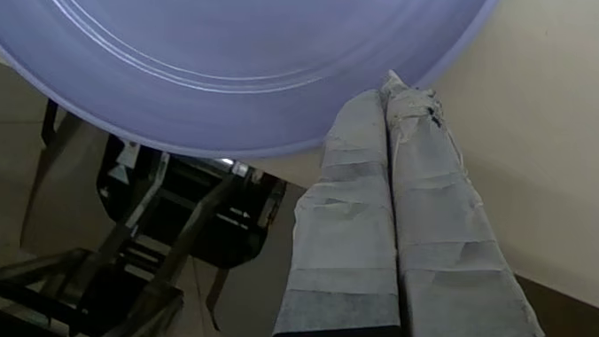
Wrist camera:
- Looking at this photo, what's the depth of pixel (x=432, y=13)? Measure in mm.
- 176 millimetres
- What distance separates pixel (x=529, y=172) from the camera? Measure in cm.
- 20.0 centimetres
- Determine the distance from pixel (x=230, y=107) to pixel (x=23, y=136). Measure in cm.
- 128.9 centimetres
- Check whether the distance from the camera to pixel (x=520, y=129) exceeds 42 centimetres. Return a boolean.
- false
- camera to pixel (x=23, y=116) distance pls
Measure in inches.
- 52.2 inches
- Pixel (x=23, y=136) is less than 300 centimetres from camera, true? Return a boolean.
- true
